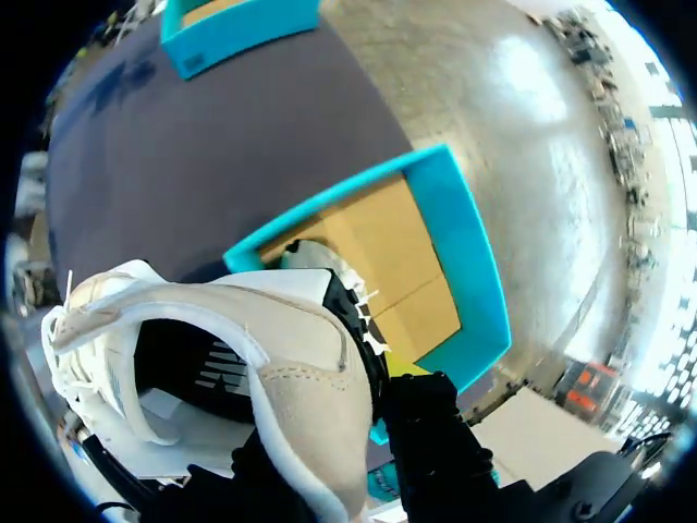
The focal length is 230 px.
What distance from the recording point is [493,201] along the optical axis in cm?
143.5

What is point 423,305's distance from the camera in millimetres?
436

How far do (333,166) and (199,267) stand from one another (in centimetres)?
28.7

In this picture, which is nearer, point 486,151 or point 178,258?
point 178,258

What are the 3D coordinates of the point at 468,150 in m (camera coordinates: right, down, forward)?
(0.725, -0.811, 1.320)

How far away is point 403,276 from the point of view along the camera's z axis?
1.358 feet

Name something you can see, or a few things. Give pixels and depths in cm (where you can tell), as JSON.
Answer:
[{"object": "shoebox", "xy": [463, 255], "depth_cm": 35.6}, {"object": "shoe", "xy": [206, 338]}]

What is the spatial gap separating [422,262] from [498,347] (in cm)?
22.4

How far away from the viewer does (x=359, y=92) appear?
34.4 cm

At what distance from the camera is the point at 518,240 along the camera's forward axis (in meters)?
1.569

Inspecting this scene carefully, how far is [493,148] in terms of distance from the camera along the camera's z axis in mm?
1386

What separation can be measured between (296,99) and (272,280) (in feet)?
1.238

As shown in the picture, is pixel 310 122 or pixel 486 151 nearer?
pixel 310 122

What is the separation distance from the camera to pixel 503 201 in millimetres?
1466

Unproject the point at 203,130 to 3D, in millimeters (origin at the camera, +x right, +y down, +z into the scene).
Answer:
(-286, -245, 277)

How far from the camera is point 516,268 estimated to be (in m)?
1.601

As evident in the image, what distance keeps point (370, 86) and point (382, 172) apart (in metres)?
0.273

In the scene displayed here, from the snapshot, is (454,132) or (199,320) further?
(454,132)
